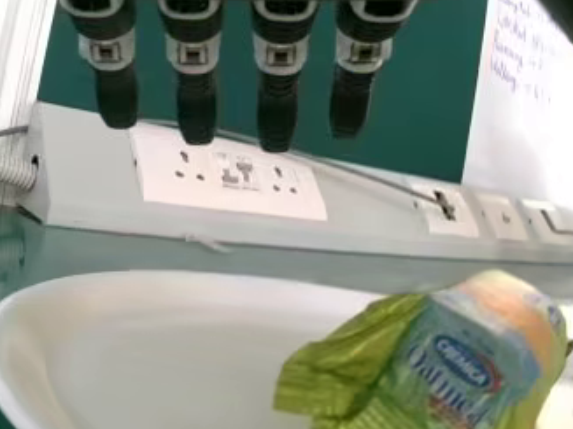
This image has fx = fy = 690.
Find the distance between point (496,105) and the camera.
The z-distance from the camera to point (496,105) is 82.9 cm.

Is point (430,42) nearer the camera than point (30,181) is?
no

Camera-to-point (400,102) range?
Point (400,102) has a depth from the camera of 71.6 cm.

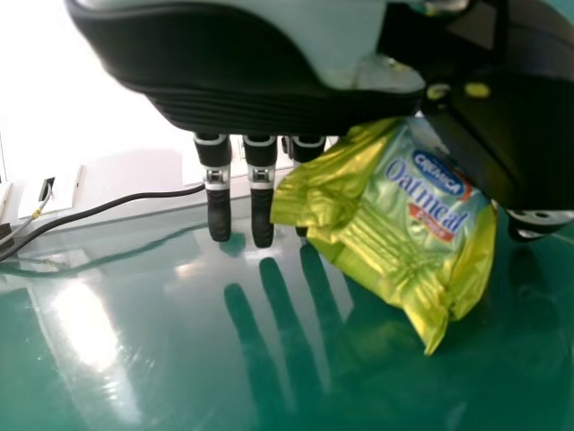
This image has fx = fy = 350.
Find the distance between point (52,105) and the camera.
The z-distance from the camera to point (52,105) is 45.1 cm.

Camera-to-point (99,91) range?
Point (99,91) has a depth from the camera of 45.8 cm.

